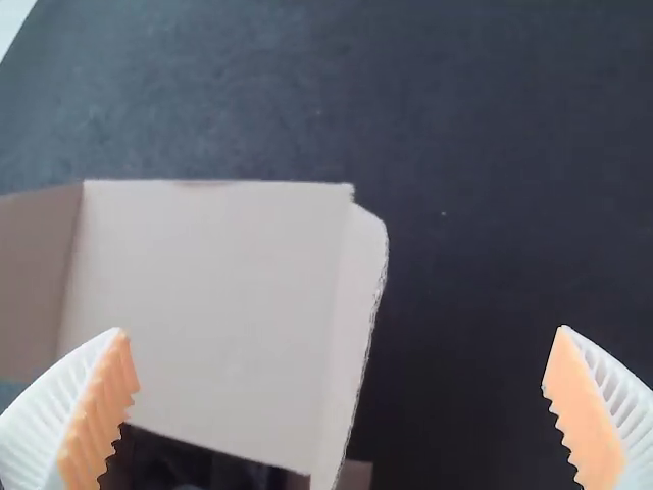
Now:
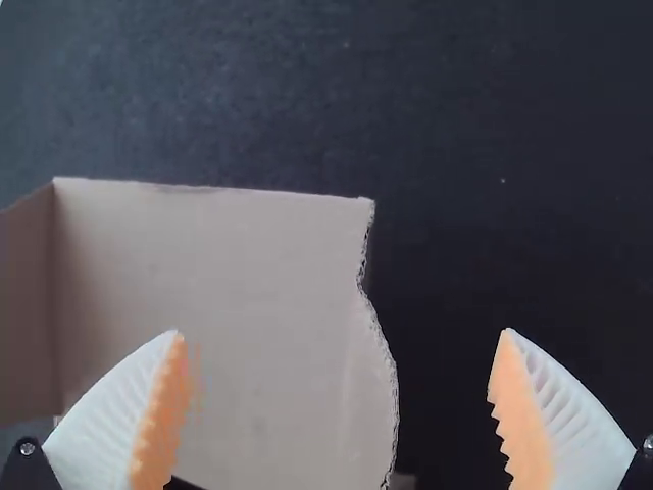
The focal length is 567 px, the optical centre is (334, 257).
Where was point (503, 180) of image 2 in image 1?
[444, 211]
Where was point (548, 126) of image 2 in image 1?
[481, 168]
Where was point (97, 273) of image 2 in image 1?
[109, 255]
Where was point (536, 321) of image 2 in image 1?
[475, 321]
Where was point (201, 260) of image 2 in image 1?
[206, 235]
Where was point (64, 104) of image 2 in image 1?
[62, 154]
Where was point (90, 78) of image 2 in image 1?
[89, 132]
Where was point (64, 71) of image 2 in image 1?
[64, 126]
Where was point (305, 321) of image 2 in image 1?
[291, 274]
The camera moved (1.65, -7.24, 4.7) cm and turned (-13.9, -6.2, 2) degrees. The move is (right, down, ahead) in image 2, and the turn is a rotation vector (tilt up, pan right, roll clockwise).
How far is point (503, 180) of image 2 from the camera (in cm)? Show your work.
Same point in image 1: (444, 211)
Lens distortion: too large to triangulate
Estimated depth ≈ 26.8 cm
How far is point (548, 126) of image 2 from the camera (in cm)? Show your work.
Same point in image 1: (481, 168)
Lens distortion: too large to triangulate
Estimated depth ≈ 26.1 cm
